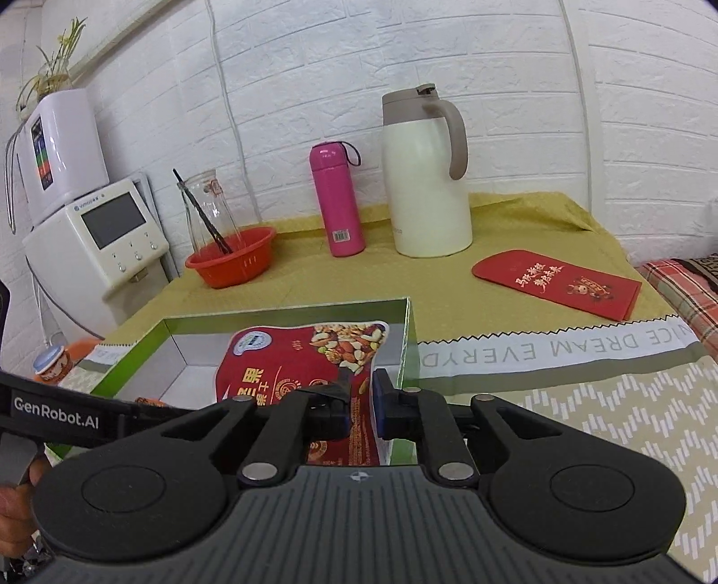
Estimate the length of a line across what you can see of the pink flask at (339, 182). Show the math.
True span ≈ 20.1 cm
Endpoints: (330, 142), (356, 253)
Apparent span = √((356 − 330)² + (253 − 142)²) = 114 px
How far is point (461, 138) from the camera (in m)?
0.393
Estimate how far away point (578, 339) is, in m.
0.266
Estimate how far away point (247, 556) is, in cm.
3.5
